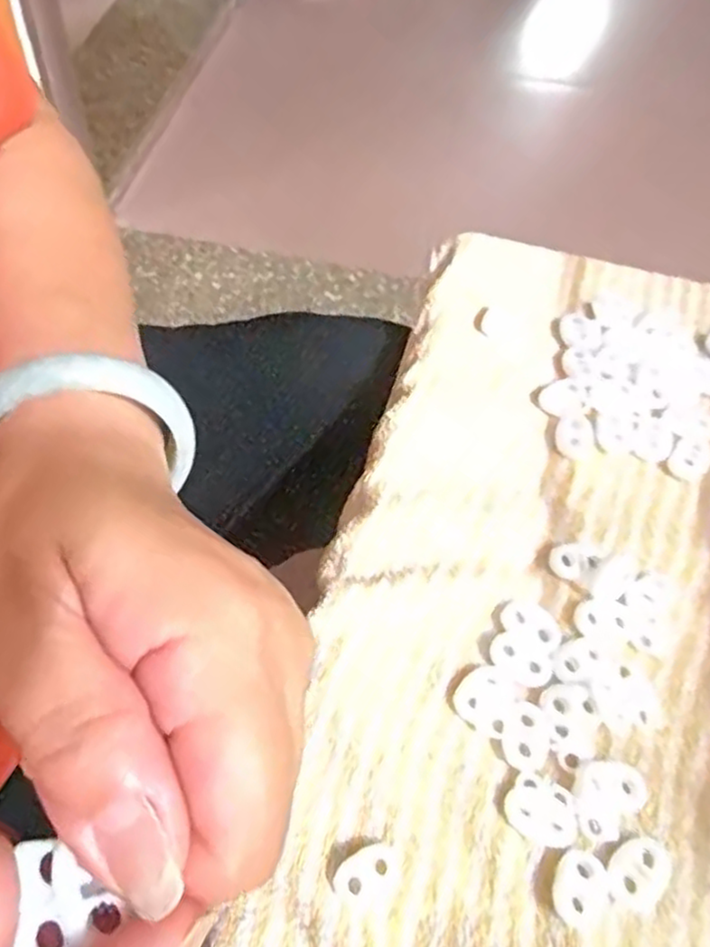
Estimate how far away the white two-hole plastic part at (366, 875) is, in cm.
22.2
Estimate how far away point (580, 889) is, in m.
0.21
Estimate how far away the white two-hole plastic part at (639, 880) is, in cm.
22.2
